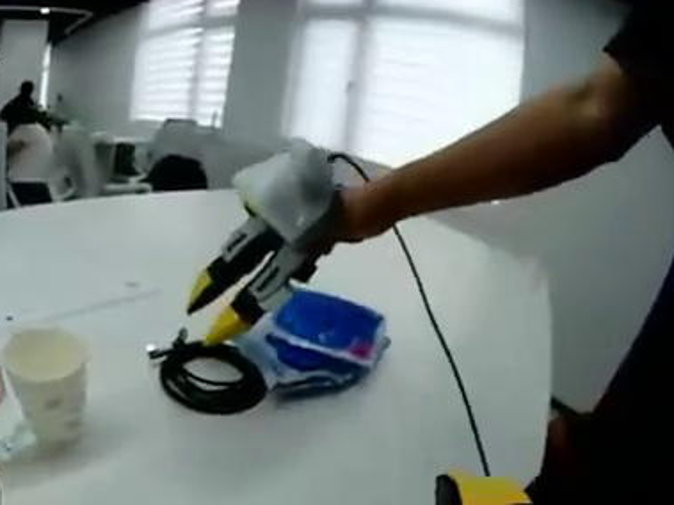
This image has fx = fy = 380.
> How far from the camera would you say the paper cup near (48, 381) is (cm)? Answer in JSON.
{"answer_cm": 19.4}
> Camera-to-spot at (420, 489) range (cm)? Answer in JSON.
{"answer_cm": 28.2}
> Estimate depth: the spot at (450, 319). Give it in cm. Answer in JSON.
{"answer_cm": 60.6}
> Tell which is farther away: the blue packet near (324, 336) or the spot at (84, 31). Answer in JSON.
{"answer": "spot at (84, 31)"}
